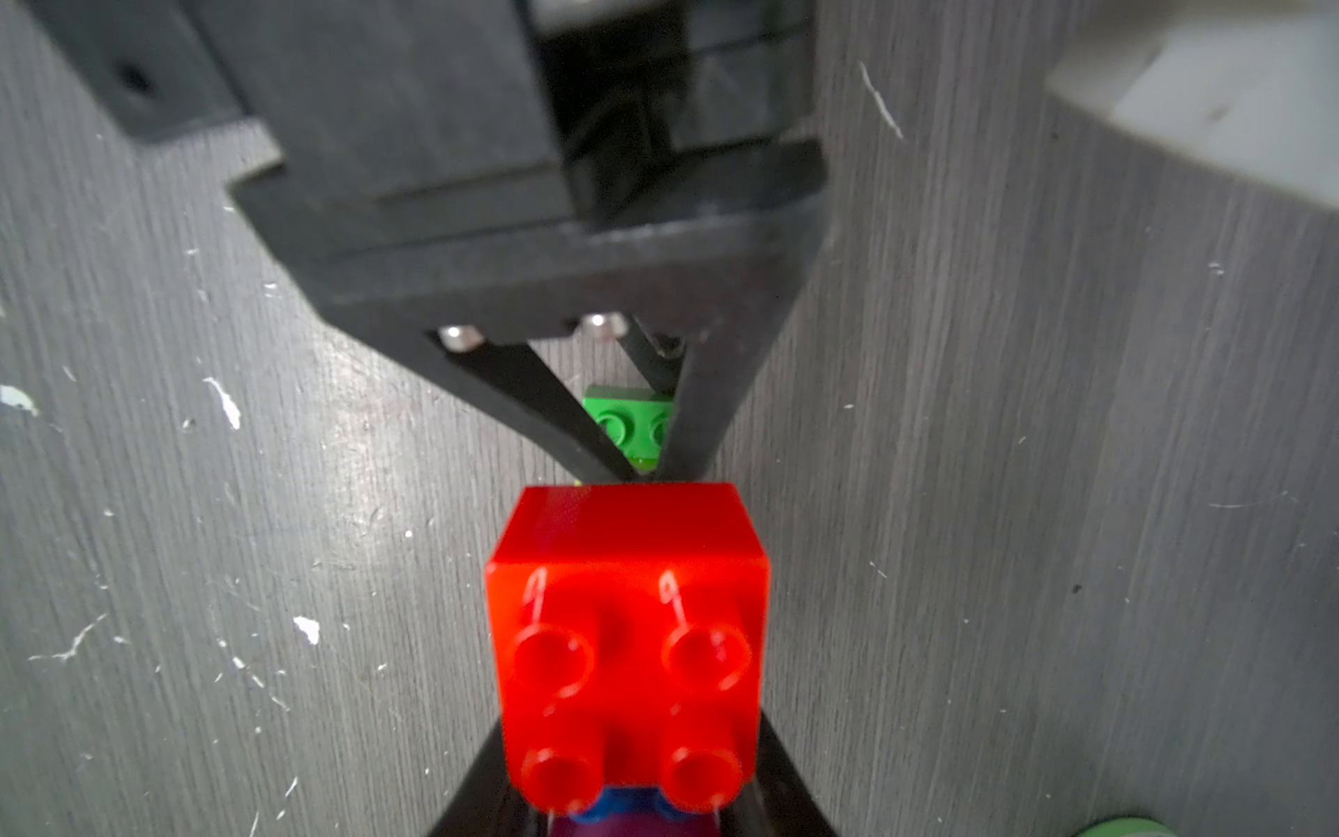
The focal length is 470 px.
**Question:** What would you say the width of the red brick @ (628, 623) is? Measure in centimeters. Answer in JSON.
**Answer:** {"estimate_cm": 3}

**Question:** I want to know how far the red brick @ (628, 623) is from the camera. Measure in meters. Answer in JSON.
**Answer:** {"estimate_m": 0.06}

